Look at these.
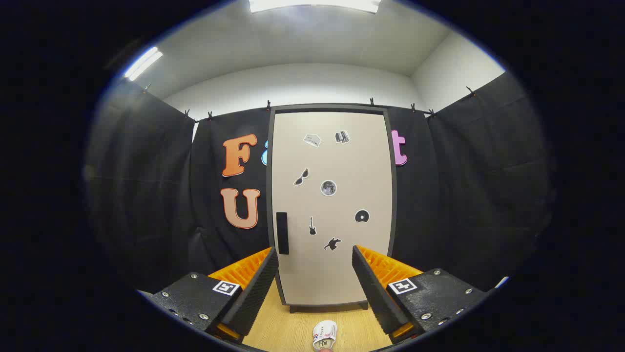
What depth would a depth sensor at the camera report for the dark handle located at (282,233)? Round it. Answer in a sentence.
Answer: Measured from the camera, the dark handle located at (282,233) is 41 centimetres away.
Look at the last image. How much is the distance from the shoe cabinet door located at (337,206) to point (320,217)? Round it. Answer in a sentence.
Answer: The 3D distance between the shoe cabinet door located at (337,206) and point (320,217) comes to 6 centimetres.
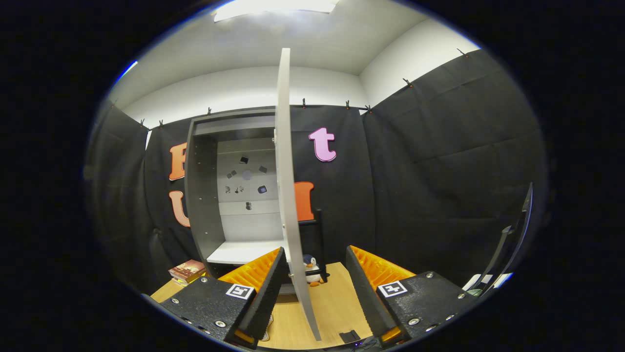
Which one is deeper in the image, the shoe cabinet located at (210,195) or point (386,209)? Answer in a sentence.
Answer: Between the shoe cabinet located at (210,195) and point (386,209), the one that lies farther from the camera is point (386,209).
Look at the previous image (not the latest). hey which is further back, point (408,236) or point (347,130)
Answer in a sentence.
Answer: As for point (408,236) and point (347,130), the farther away is point (408,236).
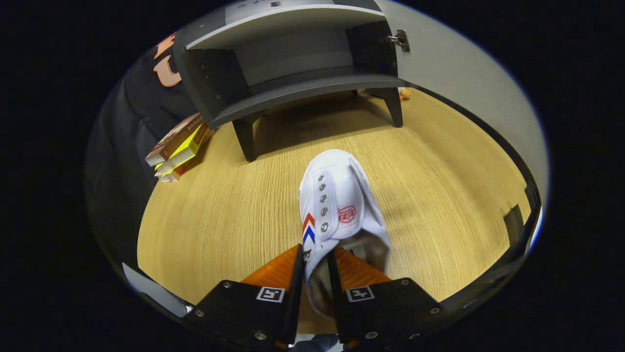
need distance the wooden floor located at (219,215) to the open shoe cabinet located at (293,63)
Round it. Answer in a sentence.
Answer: Between the wooden floor located at (219,215) and the open shoe cabinet located at (293,63), the distance is 51 centimetres.
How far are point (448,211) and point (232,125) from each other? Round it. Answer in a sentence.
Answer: Point (232,125) lies at a distance from point (448,211) of about 62 centimetres.
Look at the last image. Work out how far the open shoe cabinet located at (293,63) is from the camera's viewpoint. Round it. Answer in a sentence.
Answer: In camera coordinates, the open shoe cabinet located at (293,63) has a depth of 35 centimetres.
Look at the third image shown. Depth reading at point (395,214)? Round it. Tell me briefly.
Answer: The distance from the camera to point (395,214) is 18 centimetres.
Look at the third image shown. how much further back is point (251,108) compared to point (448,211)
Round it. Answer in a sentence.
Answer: Relative to the camera, point (251,108) is deeper than point (448,211) by 4 centimetres.
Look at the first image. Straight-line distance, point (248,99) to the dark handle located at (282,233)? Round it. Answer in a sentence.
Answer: A straight line from point (248,99) to the dark handle located at (282,233) would be 141 centimetres long.
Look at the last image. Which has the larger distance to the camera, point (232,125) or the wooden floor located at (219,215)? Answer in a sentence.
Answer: Between point (232,125) and the wooden floor located at (219,215), the object deeper in the scene is point (232,125).
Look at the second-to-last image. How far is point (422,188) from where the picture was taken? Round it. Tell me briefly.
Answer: The range from the camera to point (422,188) is 79 centimetres.
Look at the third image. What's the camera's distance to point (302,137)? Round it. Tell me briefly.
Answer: The camera sees point (302,137) at a depth of 32 centimetres.
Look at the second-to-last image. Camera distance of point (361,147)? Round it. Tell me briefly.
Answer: Point (361,147) has a depth from the camera of 112 centimetres.
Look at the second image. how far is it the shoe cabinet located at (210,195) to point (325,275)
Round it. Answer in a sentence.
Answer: The actual distance between the shoe cabinet located at (210,195) and point (325,275) is close to 72 centimetres.
